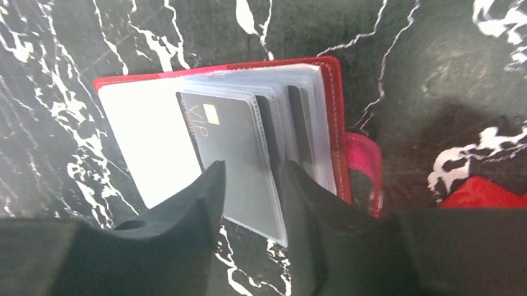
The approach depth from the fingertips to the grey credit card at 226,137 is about 2 centimetres.
